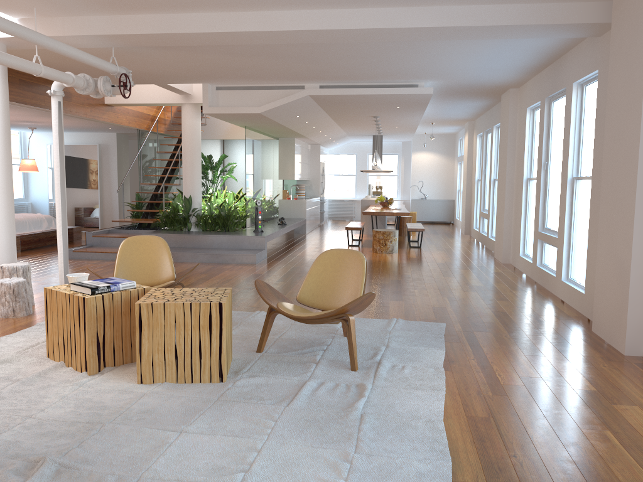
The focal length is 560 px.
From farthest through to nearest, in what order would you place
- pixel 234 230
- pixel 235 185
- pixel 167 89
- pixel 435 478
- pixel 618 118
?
pixel 235 185 > pixel 234 230 > pixel 167 89 > pixel 618 118 > pixel 435 478

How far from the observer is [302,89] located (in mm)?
8310

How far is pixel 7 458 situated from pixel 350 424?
5.32 ft

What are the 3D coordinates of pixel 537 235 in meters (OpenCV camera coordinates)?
(2.80, -0.08, 7.22)

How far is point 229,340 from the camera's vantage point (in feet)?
12.3

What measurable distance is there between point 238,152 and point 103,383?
11.0 meters

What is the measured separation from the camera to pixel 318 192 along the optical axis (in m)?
15.7

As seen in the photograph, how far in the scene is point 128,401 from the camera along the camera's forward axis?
320 centimetres

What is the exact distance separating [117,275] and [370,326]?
2.33 metres

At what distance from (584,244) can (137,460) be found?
189 inches

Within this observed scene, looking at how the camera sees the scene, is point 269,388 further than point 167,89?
No

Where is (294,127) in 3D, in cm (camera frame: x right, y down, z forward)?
(-53, -220, 1082)

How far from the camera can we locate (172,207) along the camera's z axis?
9.92m

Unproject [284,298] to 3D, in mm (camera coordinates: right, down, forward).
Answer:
(-285, 438, 4249)

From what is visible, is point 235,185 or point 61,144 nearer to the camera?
point 61,144

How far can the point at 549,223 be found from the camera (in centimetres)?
697

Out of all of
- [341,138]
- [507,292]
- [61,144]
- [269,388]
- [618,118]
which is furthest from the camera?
[341,138]

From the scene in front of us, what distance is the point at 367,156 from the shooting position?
18044 millimetres

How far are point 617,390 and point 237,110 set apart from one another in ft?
21.2

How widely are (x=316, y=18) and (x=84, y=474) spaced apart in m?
4.09

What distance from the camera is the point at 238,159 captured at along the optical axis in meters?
14.0

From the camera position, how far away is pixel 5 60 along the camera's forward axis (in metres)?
4.59
